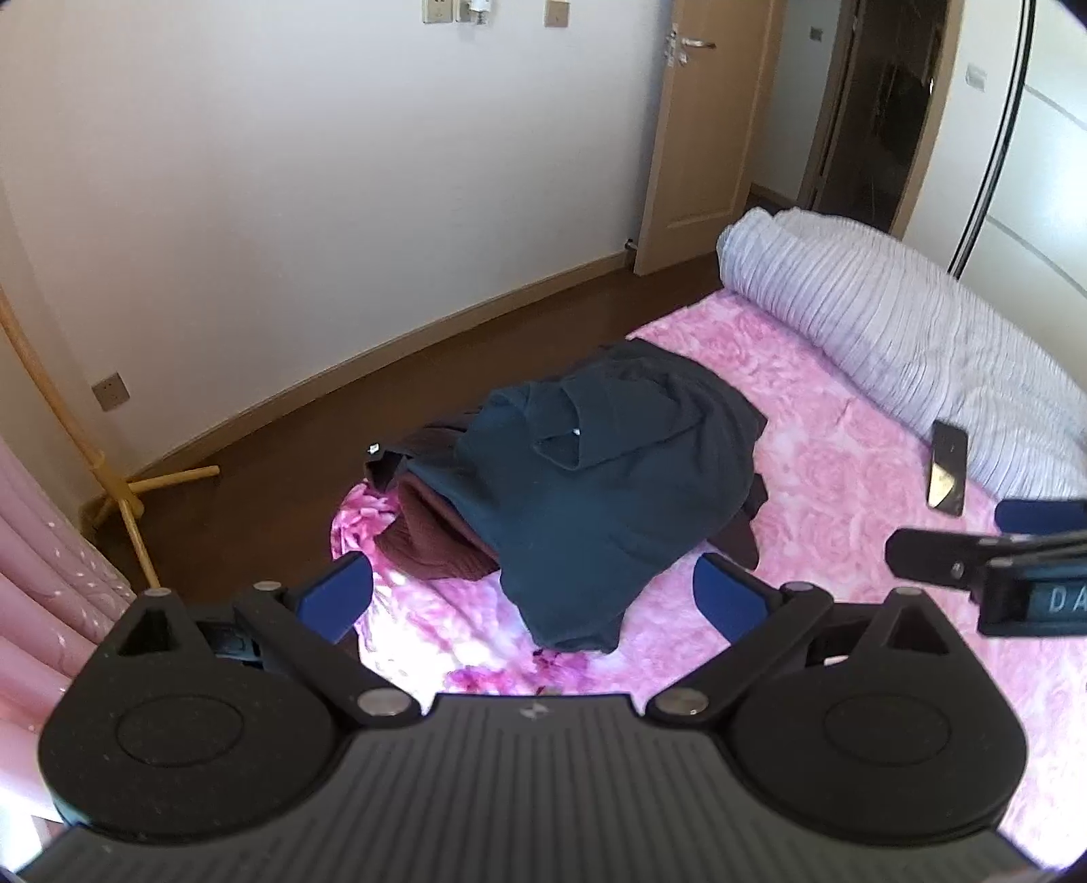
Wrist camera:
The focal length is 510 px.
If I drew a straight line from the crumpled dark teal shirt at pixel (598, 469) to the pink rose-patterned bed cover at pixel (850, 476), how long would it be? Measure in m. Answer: Around 0.427 meters.
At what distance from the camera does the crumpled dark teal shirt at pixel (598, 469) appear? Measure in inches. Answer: Around 19.1 inches.
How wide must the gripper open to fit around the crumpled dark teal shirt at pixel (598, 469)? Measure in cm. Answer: Around 23.6 centimeters.
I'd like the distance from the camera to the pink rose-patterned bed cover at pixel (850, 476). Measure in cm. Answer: Around 63.8 centimeters.
